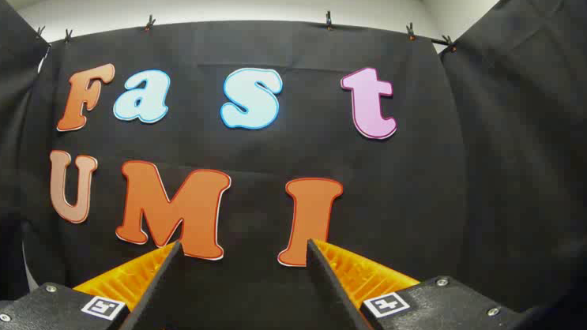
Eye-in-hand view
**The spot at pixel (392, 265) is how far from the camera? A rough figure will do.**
roughly 65 cm

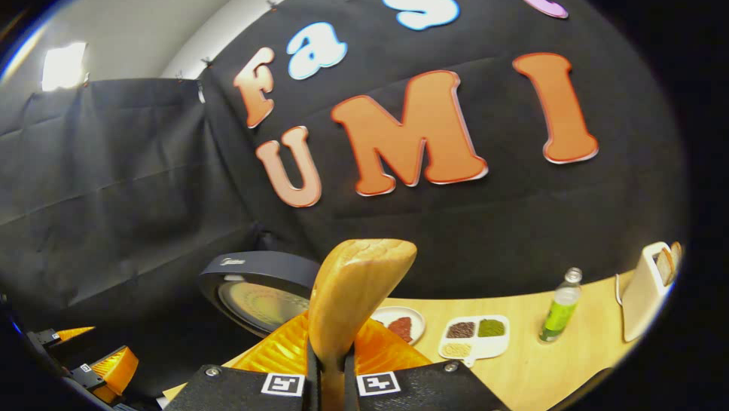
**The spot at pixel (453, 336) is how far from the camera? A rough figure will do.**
roughly 44 cm

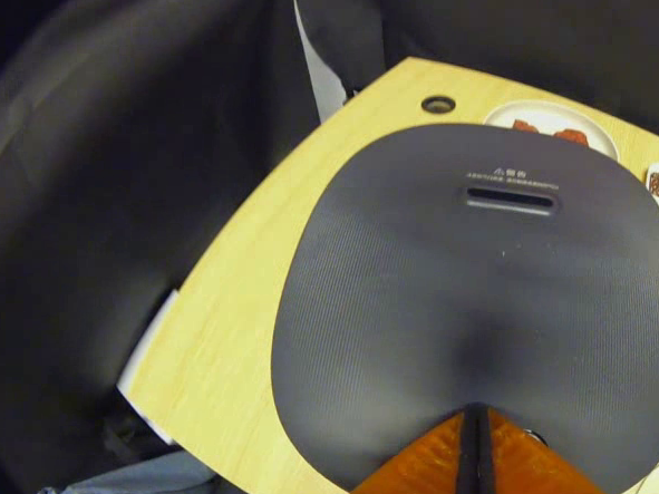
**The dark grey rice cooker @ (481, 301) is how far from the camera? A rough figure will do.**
roughly 14 cm

